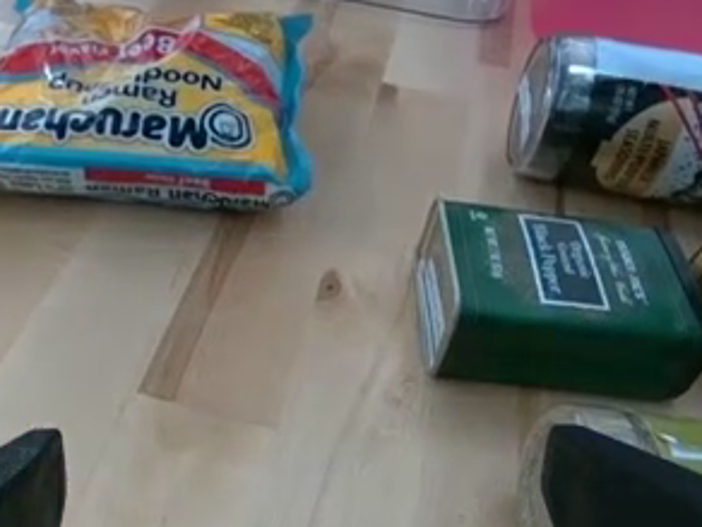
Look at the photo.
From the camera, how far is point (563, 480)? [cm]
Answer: 10.6 cm
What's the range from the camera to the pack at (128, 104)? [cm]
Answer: 28.1 cm
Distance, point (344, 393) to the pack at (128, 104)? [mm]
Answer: 132 mm
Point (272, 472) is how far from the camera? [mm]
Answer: 217 mm
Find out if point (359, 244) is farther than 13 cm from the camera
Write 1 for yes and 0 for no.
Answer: 1
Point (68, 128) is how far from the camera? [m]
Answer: 0.273 m
